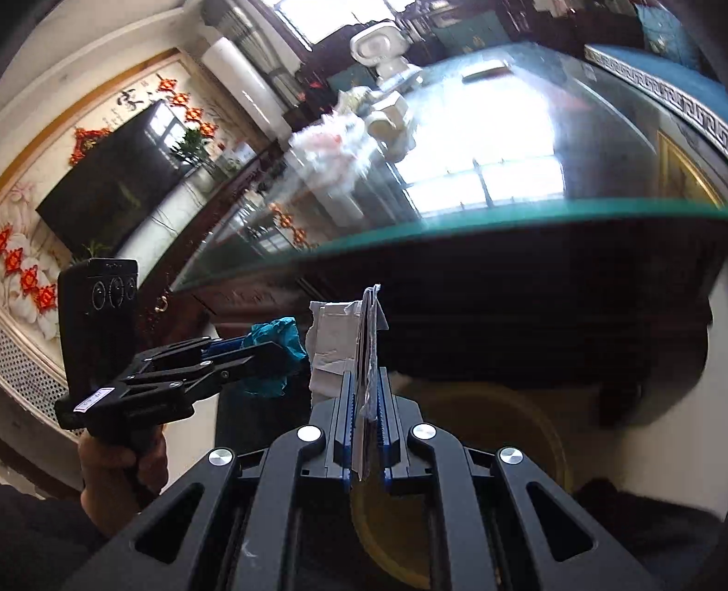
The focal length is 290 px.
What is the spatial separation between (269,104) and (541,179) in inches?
113.08

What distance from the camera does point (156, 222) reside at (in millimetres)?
1760

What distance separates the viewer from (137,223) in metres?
1.623

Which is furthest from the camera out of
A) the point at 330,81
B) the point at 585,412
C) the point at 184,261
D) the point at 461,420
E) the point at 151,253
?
the point at 330,81

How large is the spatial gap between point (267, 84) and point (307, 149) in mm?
2599

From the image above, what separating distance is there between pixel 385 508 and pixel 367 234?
0.384m

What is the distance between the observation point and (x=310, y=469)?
65 millimetres

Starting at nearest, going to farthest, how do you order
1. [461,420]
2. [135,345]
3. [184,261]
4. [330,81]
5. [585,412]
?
[135,345] → [585,412] → [461,420] → [184,261] → [330,81]

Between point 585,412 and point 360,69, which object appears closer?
point 585,412

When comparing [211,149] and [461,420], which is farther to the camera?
[211,149]

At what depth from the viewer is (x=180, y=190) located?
1910 mm

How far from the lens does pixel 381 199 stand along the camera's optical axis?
27.2cm

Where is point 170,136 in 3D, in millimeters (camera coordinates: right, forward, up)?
(-1666, 1758, 1411)

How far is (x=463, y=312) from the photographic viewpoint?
0.287 metres

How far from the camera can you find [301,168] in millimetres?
577

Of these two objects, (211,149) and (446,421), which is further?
(211,149)

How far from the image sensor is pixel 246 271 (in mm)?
356

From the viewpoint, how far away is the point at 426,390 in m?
0.390

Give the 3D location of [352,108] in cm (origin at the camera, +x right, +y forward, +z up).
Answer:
(-3.0, 66.5, 52.1)

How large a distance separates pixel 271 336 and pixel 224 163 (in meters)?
2.588

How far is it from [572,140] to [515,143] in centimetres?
5.9

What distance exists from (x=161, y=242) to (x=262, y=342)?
7.470 ft

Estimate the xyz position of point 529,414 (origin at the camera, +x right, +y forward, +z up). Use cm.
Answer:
(20.6, 28.6, -14.5)
